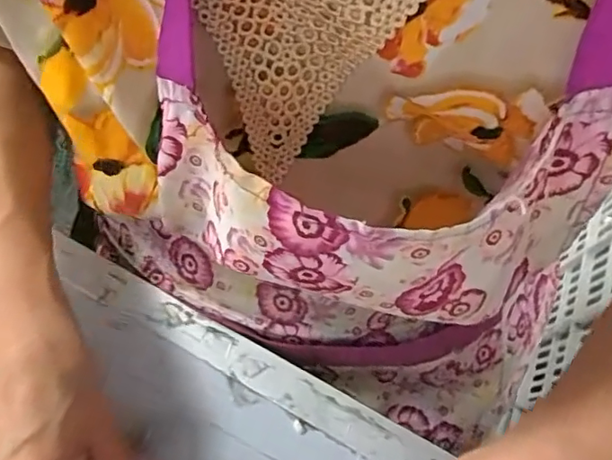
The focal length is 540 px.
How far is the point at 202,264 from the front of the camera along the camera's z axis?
30.2 cm

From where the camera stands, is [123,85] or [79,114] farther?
[79,114]

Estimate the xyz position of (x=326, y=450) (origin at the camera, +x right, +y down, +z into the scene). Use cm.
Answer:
(1.0, 12.2, 30.4)

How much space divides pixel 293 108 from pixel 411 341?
6.57 inches

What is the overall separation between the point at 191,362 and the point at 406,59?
0.210 meters

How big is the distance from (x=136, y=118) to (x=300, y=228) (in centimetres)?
8.9

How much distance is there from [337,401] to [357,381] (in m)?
0.048

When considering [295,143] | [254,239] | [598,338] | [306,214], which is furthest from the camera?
[598,338]

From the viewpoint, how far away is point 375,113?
0.227m

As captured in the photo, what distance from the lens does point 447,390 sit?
1.216 ft

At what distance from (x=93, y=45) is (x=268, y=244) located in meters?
0.103

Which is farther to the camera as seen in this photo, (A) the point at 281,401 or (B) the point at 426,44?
(A) the point at 281,401

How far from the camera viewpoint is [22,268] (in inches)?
9.74

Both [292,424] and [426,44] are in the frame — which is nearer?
[426,44]

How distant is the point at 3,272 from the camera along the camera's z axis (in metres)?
0.247

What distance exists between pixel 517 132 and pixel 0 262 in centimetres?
23.6

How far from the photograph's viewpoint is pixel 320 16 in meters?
0.189

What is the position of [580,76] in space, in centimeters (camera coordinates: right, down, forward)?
(8.5, -4.9, 18.5)

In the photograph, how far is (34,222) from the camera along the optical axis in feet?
0.865

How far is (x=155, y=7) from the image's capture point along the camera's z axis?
0.638 ft

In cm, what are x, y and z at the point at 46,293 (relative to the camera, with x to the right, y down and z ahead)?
(-12.6, 3.1, 24.7)

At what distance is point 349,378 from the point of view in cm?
35.7

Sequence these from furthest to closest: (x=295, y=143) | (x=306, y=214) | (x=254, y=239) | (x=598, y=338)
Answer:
(x=598, y=338) → (x=295, y=143) → (x=254, y=239) → (x=306, y=214)
